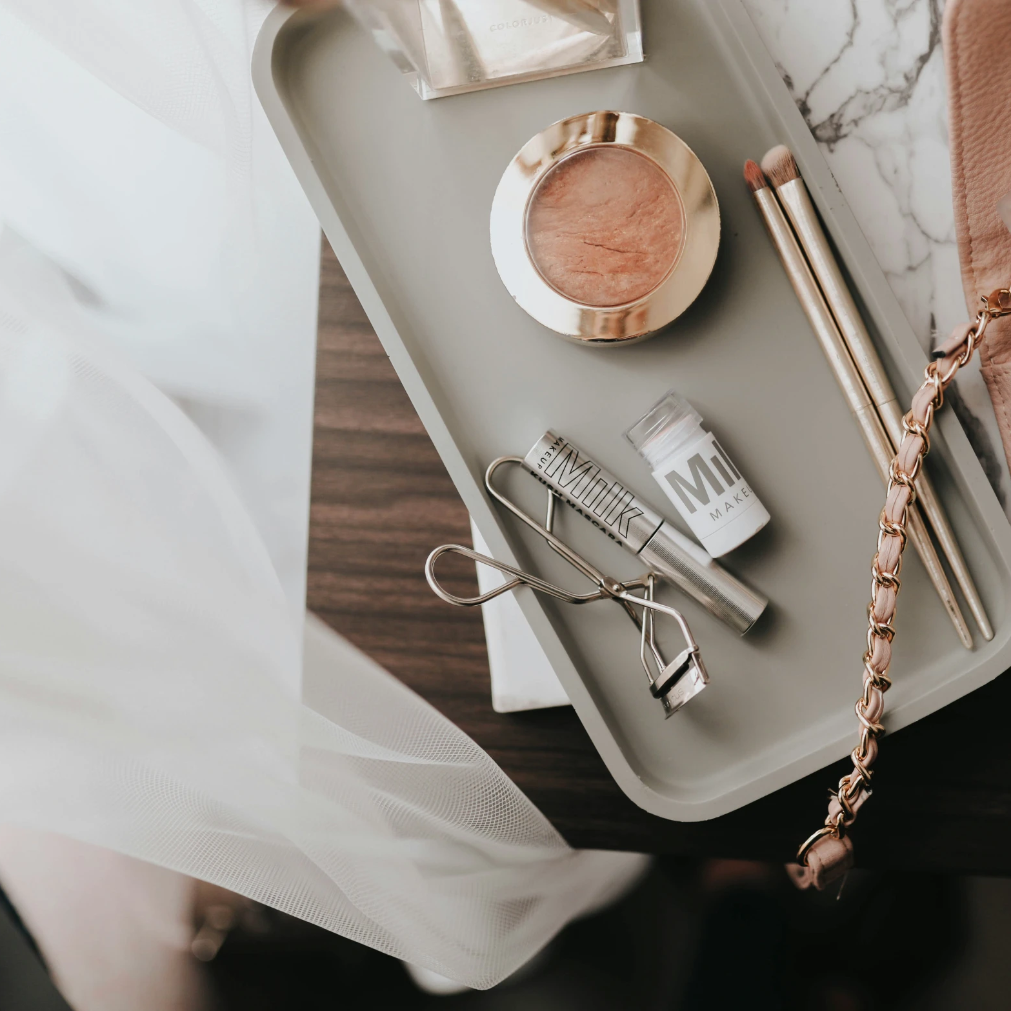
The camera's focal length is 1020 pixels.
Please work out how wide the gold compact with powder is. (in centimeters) Around 6.7cm
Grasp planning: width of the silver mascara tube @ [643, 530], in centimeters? Around 1.4cm
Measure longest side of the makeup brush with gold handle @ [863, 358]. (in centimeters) Around 15.4cm
